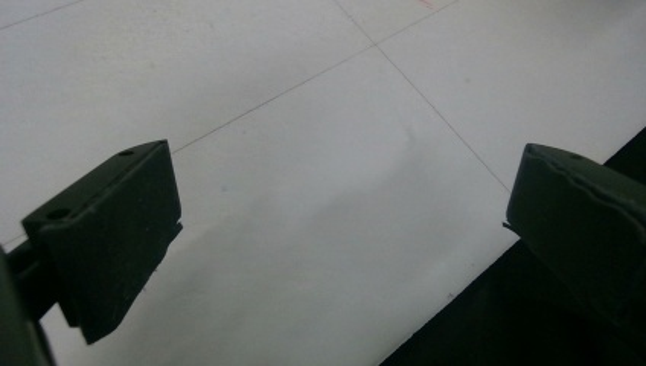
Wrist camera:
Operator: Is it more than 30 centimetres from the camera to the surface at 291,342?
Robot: nope
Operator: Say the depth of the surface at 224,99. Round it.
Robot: approx. 14 centimetres
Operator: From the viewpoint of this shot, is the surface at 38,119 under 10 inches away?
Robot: yep
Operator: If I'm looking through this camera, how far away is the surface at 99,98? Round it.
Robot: approx. 13 centimetres
